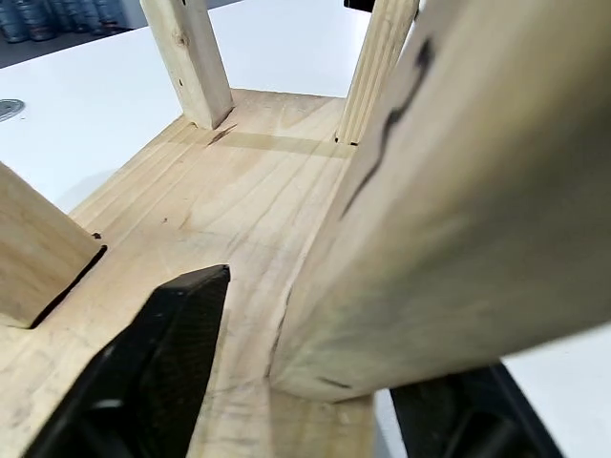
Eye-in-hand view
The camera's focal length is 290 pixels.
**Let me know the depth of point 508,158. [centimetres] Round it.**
~3 cm

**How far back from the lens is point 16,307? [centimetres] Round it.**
~10 cm

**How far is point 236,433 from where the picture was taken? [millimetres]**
~81 mm

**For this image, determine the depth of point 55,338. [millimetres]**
~100 mm

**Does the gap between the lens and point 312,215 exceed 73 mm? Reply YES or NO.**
YES

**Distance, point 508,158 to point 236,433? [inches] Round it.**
~3 in

